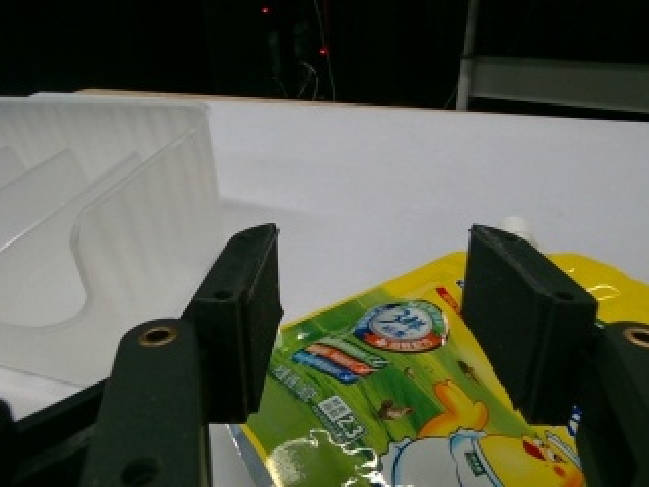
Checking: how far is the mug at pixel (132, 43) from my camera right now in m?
Mug not visible
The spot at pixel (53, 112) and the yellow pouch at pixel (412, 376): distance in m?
0.278
